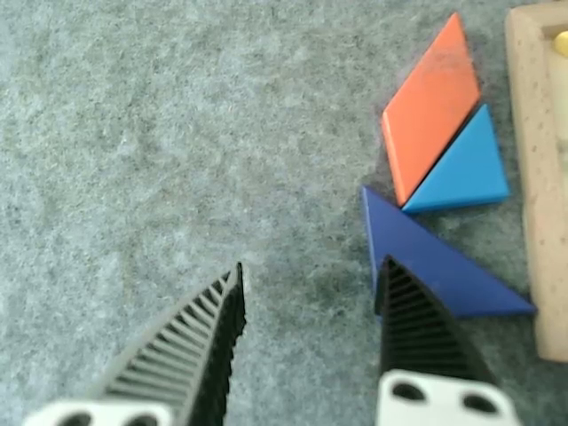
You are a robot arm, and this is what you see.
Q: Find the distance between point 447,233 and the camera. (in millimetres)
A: 141
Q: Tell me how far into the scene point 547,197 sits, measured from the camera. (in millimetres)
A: 128
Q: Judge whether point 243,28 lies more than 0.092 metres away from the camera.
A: Yes.
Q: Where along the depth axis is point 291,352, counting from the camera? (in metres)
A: 0.146
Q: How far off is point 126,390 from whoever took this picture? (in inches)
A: 3.1
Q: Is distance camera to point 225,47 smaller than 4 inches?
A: No.
